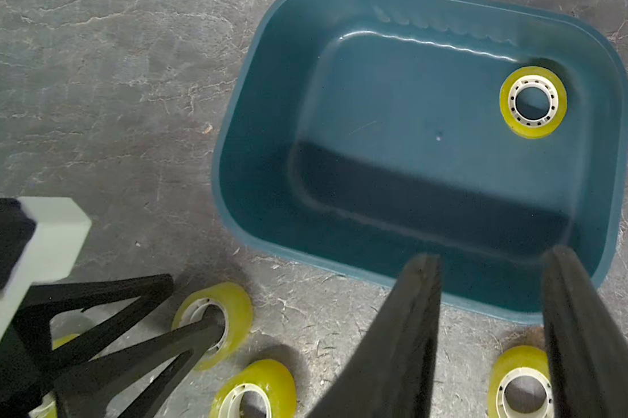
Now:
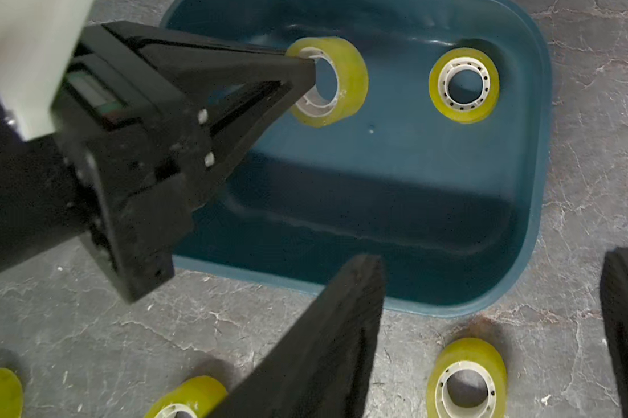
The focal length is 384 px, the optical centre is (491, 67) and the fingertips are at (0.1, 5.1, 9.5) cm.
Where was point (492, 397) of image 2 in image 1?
[549, 404]
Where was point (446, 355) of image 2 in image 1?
[506, 360]
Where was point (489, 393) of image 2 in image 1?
[547, 401]
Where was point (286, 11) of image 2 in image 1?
[361, 17]
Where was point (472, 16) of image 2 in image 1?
[543, 37]
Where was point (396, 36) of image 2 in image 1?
[467, 49]
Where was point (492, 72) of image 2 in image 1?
[560, 92]
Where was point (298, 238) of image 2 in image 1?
[368, 234]
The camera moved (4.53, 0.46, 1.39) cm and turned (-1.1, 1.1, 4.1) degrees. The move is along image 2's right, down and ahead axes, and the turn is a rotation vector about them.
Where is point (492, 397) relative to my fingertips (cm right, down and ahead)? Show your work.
Same point in image 1: (549, 404)
Lens distortion: small
Without the rotation = (549, 404) rotated by (1.1, -1.1, -4.1) degrees = (564, 385)
Parallax in x = 564 − 492 = 72 px
Pixels from centre = 564 − 491 = 73 px
Depth = (focal length × move right − pixels from centre × move ahead) / parallax = (384 × 4.53 − 73 × 1.39) / 72 = (1739.52 − 101.47) / 72 = 1638.05 / 72 = 22.8 cm
Right of the camera ≈ 0.0 cm
Down from the camera ≈ 18.3 cm
Offset = (right, down, depth) − fingertips = (0.0, 18.3, 22.8) − (0.1, 5.1, 9.5) = (-0.1, 13.2, 13.3) cm
Between the fingers? no
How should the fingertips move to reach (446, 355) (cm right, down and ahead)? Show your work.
Same point in image 1: (506, 360)
Lens distortion: small
Without the rotation = (506, 360) rotated by (1.1, -1.1, -4.1) degrees = (519, 347)
Parallax in x = 519 − 446 = 73 px
Pixels from centre = 519 − 491 = 28 px
Depth = (focal length × move right − pixels from centre × move ahead) / parallax = (384 × 4.53 − 28 × 1.39) / 73 = (1739.52 − 38.92) / 73 = 1700.6 / 73 = 23.3 cm
Right of the camera ≈ -2.7 cm
Down from the camera ≈ 16.3 cm
Offset = (right, down, depth) − fingertips = (-2.7, 16.3, 23.3) − (0.1, 5.1, 9.5) = (-2.8, 11.2, 13.8) cm
Between the fingers? no
